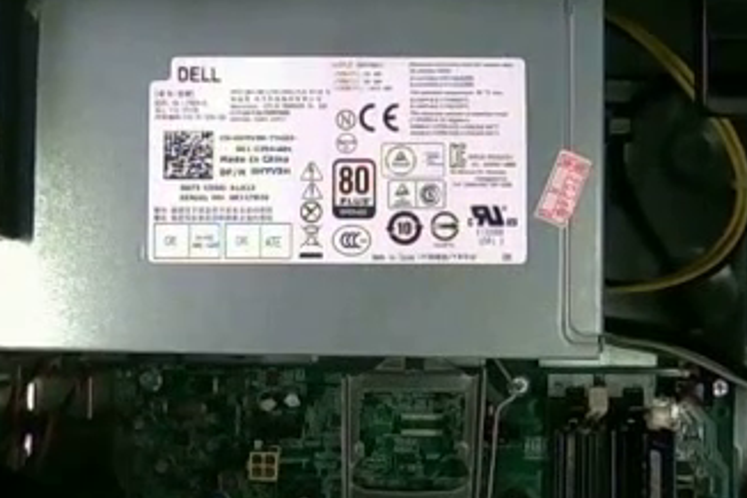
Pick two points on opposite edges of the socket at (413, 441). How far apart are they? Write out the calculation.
Physical size ~ 4.7 cm
Edges: (347, 441), (480, 441)
Size in the image = 480 - 347 = 133 px
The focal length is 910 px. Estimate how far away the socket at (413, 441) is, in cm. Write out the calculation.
Distance = focal length * physical size / size in the image = 910 * 4.7 / 133 = 32.2 cm
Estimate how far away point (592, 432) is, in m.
0.32
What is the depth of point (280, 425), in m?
0.33
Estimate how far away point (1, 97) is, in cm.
17.8
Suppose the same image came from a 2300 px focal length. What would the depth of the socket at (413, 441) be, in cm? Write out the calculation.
Distance = focal length * physical size / size in the image = 2300 * 4.7 / 133 = 81.3 cm
